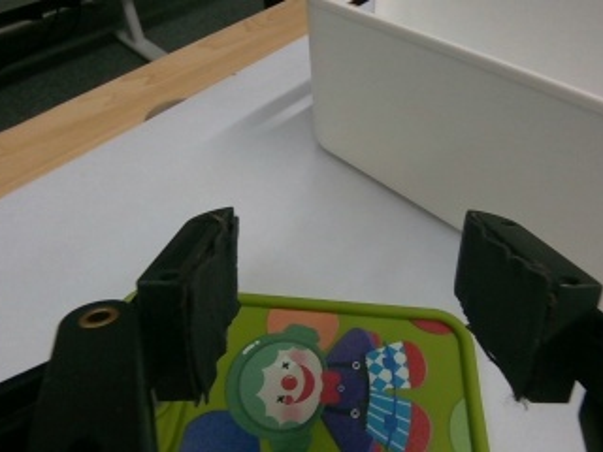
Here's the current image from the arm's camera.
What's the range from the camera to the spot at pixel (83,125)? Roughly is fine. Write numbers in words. thirty-one centimetres
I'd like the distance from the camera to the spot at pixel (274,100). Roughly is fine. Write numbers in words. twenty-nine centimetres
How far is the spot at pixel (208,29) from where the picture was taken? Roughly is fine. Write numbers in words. one hundred seventy centimetres
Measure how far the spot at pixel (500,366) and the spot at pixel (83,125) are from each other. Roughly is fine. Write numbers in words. thirty-two centimetres
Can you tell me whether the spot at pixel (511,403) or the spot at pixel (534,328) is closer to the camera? the spot at pixel (534,328)
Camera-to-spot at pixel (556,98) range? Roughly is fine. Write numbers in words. thirteen centimetres
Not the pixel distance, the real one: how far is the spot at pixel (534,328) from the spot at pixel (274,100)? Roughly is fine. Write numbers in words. twenty-five centimetres
